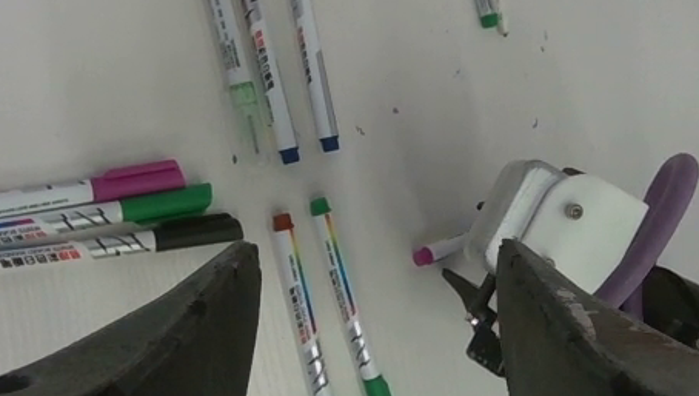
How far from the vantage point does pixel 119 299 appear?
30.6 cm

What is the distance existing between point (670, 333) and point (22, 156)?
0.275 meters

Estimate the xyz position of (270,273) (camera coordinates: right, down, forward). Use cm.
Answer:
(-4.0, 3.8, 34.1)

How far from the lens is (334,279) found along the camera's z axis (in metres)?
0.351

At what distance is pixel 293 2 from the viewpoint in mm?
347

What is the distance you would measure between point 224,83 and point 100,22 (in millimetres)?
62

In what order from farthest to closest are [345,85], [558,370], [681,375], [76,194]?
1. [345,85]
2. [76,194]
3. [558,370]
4. [681,375]

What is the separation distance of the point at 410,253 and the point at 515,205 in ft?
0.564

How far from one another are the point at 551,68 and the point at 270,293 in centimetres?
24.3

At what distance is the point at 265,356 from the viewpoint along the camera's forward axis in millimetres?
337

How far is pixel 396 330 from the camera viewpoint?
373 mm

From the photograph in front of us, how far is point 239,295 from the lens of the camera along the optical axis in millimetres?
127

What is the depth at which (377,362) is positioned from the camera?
36.7 cm

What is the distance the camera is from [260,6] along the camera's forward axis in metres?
0.335

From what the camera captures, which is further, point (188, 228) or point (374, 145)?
point (374, 145)

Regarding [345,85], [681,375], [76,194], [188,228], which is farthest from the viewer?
[345,85]

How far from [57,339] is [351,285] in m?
0.144

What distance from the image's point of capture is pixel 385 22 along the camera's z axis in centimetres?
37.7

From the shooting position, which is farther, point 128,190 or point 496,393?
point 496,393

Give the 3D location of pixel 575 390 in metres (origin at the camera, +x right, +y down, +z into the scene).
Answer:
(0.030, 0.025, 0.086)

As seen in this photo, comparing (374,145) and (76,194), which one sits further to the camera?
(374,145)

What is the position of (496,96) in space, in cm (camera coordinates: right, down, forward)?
(9.3, -6.4, 41.4)

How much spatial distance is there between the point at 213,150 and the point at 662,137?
0.344 m
